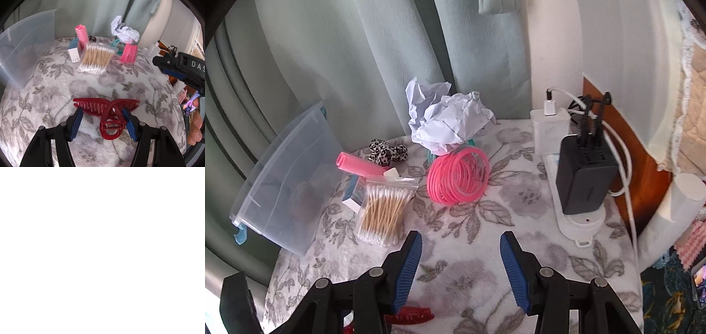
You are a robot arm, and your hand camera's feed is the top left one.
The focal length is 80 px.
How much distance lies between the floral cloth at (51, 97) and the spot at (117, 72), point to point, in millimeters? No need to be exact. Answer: About 171mm.
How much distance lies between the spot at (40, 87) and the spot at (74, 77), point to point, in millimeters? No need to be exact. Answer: About 92mm.
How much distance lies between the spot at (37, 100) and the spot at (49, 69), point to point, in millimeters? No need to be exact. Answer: About 91mm.
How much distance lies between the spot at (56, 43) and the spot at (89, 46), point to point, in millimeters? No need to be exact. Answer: About 205mm.
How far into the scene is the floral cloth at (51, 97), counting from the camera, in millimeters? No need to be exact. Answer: About 138mm.
